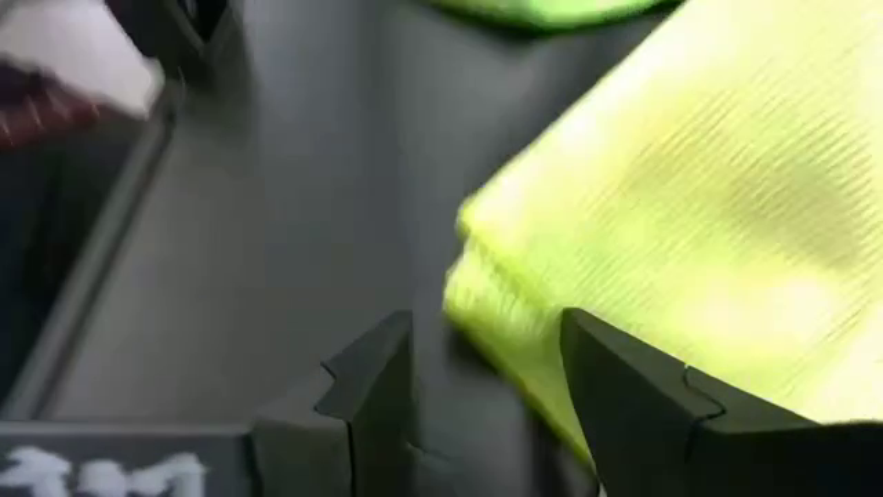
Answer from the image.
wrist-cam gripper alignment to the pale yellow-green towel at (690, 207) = 5.5 centimeters to the right, then 2.4 centimeters up.
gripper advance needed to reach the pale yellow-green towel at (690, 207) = 1.9 centimeters.
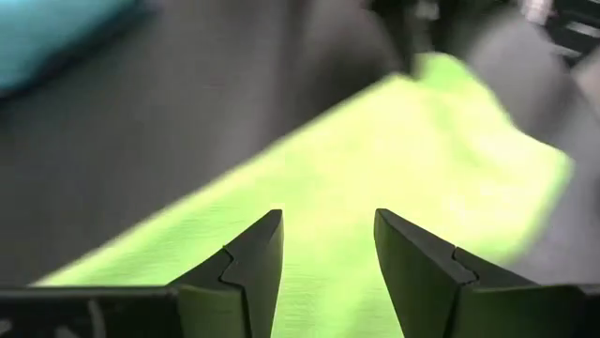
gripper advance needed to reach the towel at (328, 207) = 7.7 centimeters.
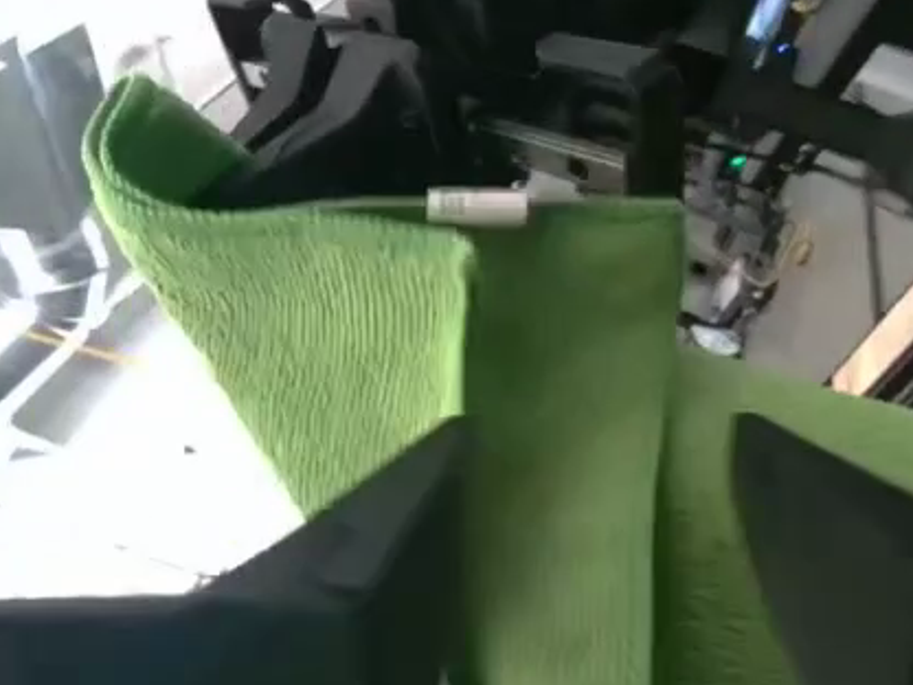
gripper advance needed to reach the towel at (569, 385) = 1.7 centimeters.
